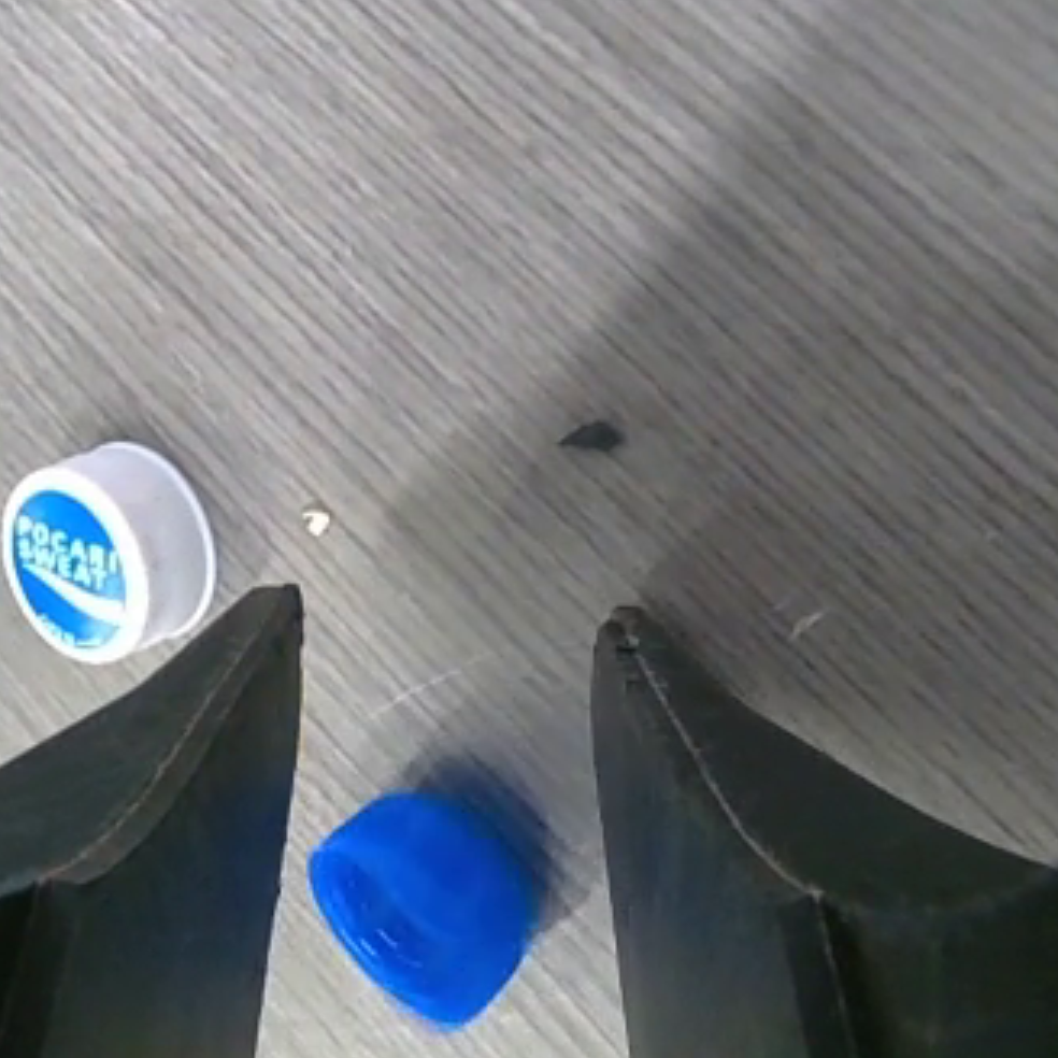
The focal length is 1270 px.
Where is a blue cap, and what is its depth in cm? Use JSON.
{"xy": [430, 898], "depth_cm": 15.6}
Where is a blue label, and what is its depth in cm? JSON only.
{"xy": [62, 556], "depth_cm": 17.9}
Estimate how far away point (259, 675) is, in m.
0.118
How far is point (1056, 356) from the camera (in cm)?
11.8
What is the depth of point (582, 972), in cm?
16.7
